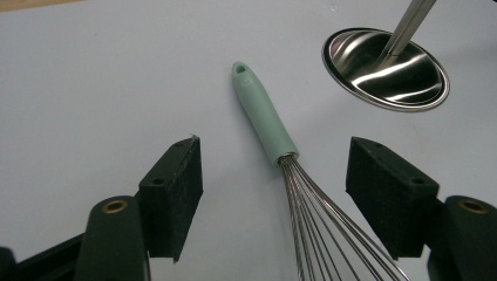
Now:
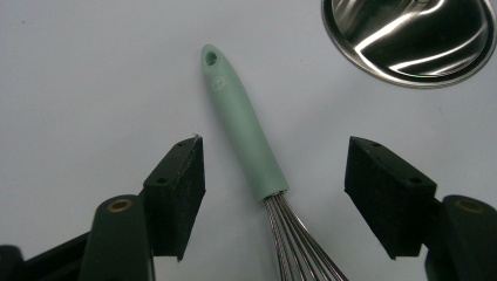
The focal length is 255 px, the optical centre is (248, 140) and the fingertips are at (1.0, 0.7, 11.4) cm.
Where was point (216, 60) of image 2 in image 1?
[244, 70]
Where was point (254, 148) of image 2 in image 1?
[272, 123]
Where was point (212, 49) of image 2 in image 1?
[242, 64]
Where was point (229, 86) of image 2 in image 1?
[254, 85]
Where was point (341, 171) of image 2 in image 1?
[342, 172]
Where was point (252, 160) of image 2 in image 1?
[269, 131]
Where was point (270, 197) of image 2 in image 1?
[284, 157]
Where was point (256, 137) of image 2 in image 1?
[273, 117]
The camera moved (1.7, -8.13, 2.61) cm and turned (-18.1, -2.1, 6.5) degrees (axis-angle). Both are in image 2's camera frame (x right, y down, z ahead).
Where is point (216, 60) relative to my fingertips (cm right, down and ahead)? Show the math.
In image 1: (244, 70)
Lens distortion: small
With the camera's turn undone = (244, 70) rotated by (18.1, 2.1, -6.5) degrees = (239, -28)
Disparity in y = -28 − 60 = -88 px
Pixels from centre = -28 − 140 = -168 px
Depth = (focal length × move down − pixels from centre × move ahead) ÷ disparity = (255 × (-8.13) − (-168) × 2.61) ÷ (-88) = (-2073.15 − (-438.48)) ÷ (-88) = -1634.67 ÷ (-88) = 18.6 cm
Right of the camera = (x − centre x) × depth ÷ focal length = (216 − 248) × 18.6 ÷ 255 = -2.3 cm
Down from the camera = (y − centre y) × depth ÷ focal length = (60 − 140) × 18.6 ÷ 255 = -5.8 cm
From the fingertips = (right, down, depth) − fingertips = (-2.3, -5.8, 18.6) − (1.0, 0.7, 11.4) = (-3.3, -6.5, 7.2) cm
Between the fingers? no
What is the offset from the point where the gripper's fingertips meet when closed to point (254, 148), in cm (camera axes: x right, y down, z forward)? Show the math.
In image 1: (272, 123)
Lens distortion: small
With the camera's turn undone = (272, 123) rotated by (18.1, 2.1, -6.5) degrees = (277, 34)
Disparity in y = 34 − 148 = -114 px
Pixels from centre = 34 − 140 = -106 px
Depth = (focal length × move down − pixels from centre × move ahead) ÷ disparity = (255 × (-8.13) − (-106) × 2.61) ÷ (-114) = (-2073.15 − (-276.66)) ÷ (-114) = -1796.49 ÷ (-114) = 15.8 cm
Right of the camera = (x − centre x) × depth ÷ focal length = (254 − 248) × 15.8 ÷ 255 = 0.4 cm
Down from the camera = (y − centre y) × depth ÷ focal length = (148 − 140) × 15.8 ÷ 255 = 0.5 cm
From the fingertips = (right, down, depth) − fingertips = (0.4, 0.5, 15.8) − (1.0, 0.7, 11.4) = (-0.6, -0.2, 4.4) cm
Between the fingers? no
